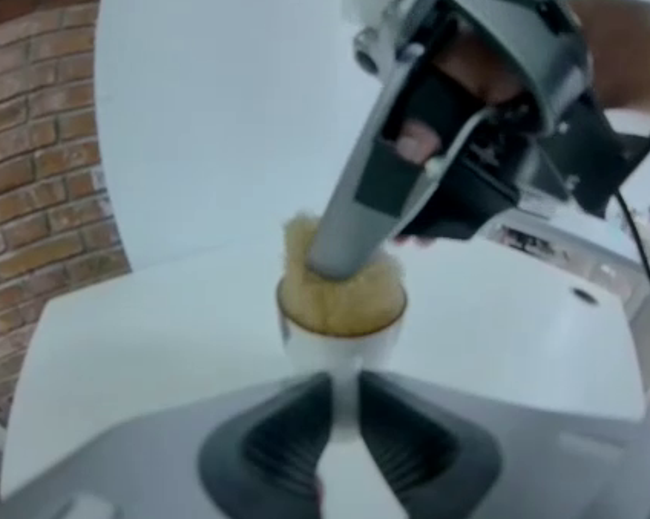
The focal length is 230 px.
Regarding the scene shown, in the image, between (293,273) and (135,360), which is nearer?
(293,273)

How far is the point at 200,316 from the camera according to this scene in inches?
9.59

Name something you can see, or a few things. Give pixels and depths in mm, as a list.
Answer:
- cup (339, 340): 108 mm
- scrubber (342, 291): 113 mm

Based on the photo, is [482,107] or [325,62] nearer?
[482,107]

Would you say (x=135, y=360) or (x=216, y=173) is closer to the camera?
(x=135, y=360)

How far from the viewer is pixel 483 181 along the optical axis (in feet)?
0.33

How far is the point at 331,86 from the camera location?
0.39m

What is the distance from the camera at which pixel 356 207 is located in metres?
0.10

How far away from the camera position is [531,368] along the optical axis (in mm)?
175

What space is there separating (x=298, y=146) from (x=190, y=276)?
0.963 feet

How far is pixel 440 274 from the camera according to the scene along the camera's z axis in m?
0.33

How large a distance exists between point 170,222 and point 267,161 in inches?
7.56

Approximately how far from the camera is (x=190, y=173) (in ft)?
1.05

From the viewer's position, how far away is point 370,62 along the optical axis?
4.39 inches

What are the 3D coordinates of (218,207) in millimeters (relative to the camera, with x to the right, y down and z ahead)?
(-181, -88, 370)

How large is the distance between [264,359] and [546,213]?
3.929ft

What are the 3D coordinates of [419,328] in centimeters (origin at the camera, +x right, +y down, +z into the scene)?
(10.4, 7.7, 23.8)

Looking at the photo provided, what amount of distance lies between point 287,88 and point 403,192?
1.259 ft
